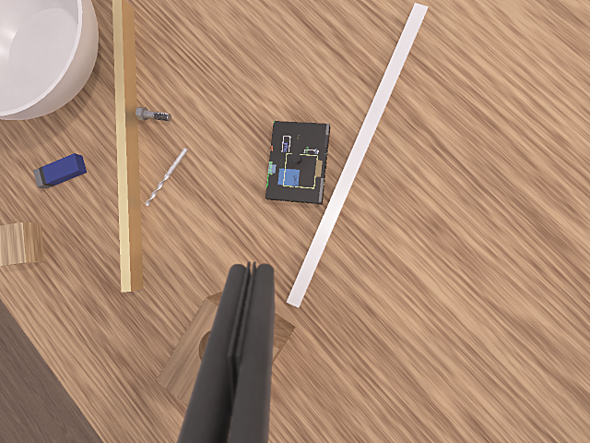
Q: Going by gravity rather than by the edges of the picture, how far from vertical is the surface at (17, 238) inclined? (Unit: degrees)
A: 90
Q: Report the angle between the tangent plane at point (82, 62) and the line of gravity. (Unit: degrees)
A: 10
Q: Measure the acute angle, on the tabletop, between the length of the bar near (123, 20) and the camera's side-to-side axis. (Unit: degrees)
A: 87
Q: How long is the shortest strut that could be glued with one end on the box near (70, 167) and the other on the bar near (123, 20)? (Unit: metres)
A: 0.05
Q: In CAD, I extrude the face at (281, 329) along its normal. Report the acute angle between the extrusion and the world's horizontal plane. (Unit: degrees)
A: 0
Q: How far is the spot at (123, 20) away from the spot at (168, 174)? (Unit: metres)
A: 0.16
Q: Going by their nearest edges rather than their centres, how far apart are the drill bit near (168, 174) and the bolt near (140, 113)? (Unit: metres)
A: 0.03
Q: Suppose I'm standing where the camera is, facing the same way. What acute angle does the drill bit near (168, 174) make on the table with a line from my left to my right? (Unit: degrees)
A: 52
